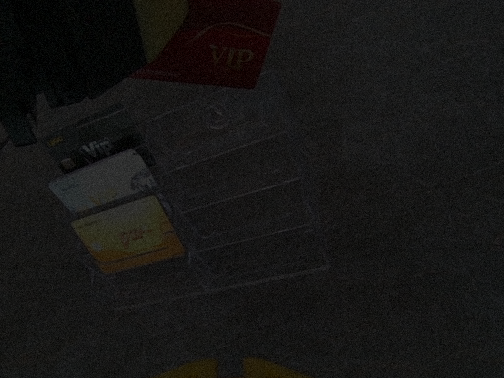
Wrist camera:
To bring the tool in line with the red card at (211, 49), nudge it left.
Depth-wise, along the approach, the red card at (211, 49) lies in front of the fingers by 17.1 cm.
